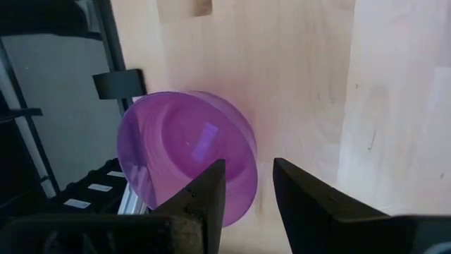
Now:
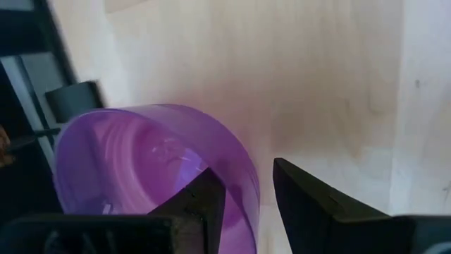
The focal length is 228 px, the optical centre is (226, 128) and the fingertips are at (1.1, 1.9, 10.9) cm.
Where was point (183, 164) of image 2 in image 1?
[203, 136]
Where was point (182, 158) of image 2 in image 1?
[202, 131]
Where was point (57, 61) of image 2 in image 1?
[108, 51]
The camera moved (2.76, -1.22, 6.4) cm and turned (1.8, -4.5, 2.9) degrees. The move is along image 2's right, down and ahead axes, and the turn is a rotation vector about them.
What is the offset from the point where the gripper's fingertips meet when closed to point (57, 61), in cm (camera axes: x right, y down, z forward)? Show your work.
In image 1: (108, 51)
Lens distortion: small
Without the rotation = (108, 51) rotated by (-1.8, 4.5, -2.9) degrees = (127, 67)
Disparity in x = 127 - 57 = 70 px
Pixels from centre = 127 - 226 = -99 px
Depth = (focal length * move right - pixels from centre * move ahead) / disparity = (228 * 2.76 - (-99) * 6.4) / 70 = (629.28 - (-633.6)) / 70 = 1262.88 / 70 = 18.0 cm
Right of the camera ≈ -13.5 cm
Down from the camera ≈ -5.3 cm
Offset = (right, down, depth) - fingertips = (-13.5, -5.3, 18.0) - (1.1, 1.9, 10.9) = (-14.6, -7.2, 7.1) cm
Would closing now pinch that exact spot? no
